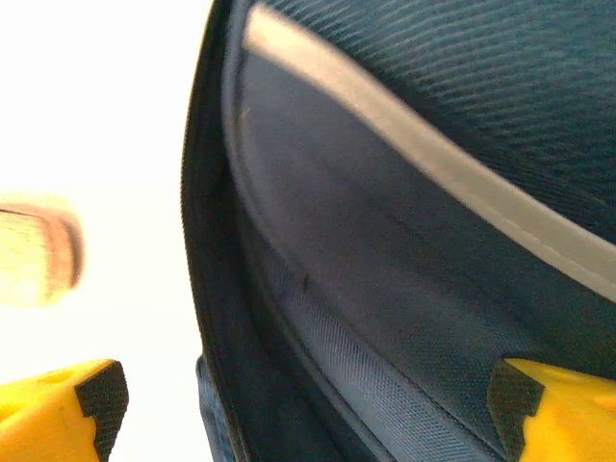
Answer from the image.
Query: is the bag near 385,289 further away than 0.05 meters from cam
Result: yes
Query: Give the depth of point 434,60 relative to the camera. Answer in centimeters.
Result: 8.2 centimeters
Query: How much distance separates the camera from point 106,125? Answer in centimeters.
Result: 23.5 centimeters
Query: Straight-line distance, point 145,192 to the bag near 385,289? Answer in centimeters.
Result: 17.0 centimeters
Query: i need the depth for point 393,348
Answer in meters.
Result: 0.105 meters
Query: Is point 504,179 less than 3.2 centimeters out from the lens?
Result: no
